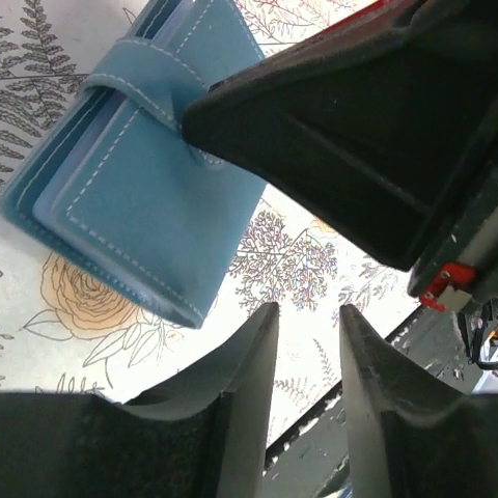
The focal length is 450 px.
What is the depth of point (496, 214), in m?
0.091
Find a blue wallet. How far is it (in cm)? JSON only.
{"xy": [134, 202], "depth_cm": 12.6}
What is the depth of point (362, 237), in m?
0.127
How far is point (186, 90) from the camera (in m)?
0.134
